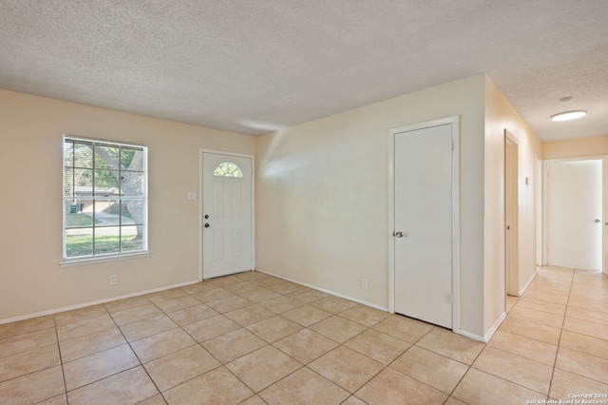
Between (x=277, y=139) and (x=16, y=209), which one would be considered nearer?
(x=16, y=209)

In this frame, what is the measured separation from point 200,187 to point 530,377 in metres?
4.45

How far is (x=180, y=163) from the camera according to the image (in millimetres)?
4297

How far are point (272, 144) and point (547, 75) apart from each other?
3.67 metres

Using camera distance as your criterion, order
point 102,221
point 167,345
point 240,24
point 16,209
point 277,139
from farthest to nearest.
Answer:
point 277,139
point 102,221
point 16,209
point 167,345
point 240,24

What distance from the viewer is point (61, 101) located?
330 centimetres

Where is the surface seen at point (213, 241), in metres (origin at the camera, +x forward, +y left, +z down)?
(4.70, 1.53, 0.65)

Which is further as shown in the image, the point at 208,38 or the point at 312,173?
the point at 312,173

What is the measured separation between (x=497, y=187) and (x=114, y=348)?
397cm

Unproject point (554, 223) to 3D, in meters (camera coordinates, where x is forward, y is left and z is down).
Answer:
(5.58, -5.02, 0.43)

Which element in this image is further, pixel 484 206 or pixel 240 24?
pixel 484 206

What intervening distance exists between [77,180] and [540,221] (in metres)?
7.68

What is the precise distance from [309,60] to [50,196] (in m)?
3.33

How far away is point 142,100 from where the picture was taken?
3.29 metres

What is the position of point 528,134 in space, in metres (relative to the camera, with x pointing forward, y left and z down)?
(4.28, -3.45, -1.04)

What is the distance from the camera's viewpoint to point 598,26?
1.85 metres

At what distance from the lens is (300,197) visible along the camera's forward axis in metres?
4.43

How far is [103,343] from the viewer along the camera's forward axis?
8.45 ft

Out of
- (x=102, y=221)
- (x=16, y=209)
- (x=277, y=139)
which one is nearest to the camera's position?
(x=16, y=209)

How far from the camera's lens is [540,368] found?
2188mm

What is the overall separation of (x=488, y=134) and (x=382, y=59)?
1.27 metres

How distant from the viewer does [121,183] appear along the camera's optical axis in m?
3.80

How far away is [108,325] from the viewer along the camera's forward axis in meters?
2.95
